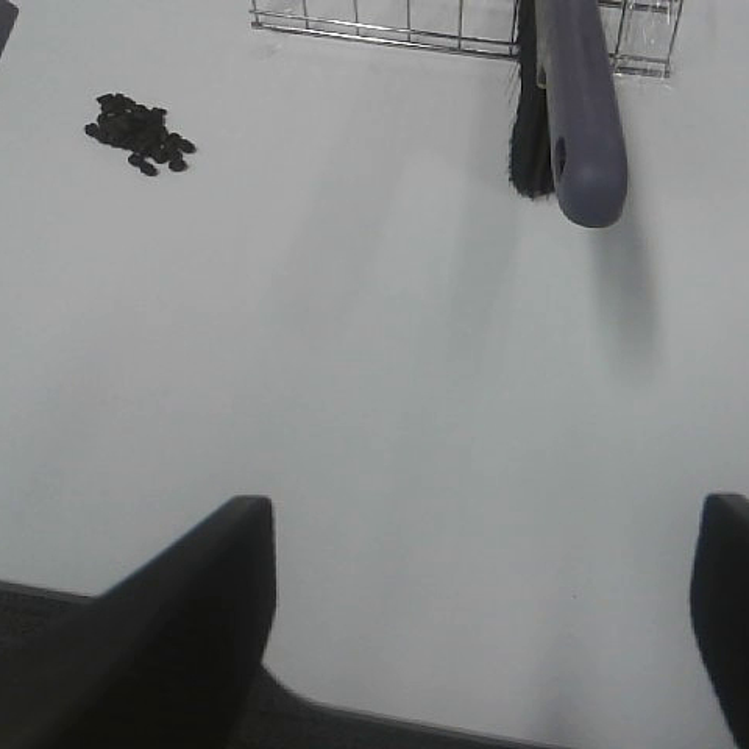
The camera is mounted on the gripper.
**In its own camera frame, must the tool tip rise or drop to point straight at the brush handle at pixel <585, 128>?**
up

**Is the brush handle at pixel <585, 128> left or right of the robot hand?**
right

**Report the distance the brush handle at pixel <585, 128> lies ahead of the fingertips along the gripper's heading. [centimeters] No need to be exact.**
21 cm

